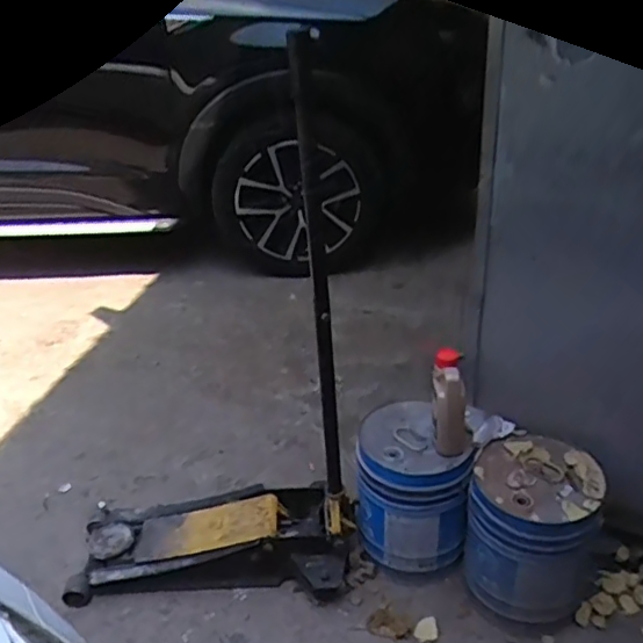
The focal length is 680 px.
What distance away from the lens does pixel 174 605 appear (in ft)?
5.370

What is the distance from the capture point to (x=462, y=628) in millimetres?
1709

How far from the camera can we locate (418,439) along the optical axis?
161.1cm

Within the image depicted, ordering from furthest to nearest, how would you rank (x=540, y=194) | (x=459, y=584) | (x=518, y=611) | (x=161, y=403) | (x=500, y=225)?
(x=161, y=403) → (x=459, y=584) → (x=518, y=611) → (x=500, y=225) → (x=540, y=194)

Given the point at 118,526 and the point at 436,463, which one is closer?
the point at 436,463

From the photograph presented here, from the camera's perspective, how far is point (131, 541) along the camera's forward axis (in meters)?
1.719

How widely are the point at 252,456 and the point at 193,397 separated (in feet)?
1.446

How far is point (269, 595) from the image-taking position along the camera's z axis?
1.654 m

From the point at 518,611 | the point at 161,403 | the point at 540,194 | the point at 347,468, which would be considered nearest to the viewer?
the point at 540,194

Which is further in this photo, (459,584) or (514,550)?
(459,584)

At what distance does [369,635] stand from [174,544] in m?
0.516

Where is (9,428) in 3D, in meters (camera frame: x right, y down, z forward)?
(-1.080, 0.372, 2.351)

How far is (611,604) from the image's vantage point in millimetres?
1647

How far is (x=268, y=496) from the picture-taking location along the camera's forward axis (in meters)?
1.756

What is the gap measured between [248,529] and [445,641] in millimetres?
527

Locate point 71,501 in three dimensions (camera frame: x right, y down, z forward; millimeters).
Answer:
(-727, 525, 1973)

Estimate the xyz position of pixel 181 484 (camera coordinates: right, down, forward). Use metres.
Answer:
(-0.409, 0.477, 1.984)

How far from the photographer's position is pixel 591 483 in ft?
4.849

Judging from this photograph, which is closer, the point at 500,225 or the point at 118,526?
the point at 500,225

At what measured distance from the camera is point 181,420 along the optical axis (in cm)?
235.3

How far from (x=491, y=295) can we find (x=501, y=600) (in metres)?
0.696

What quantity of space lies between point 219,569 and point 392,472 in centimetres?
50.2

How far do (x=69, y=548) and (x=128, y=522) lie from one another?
6.64 inches
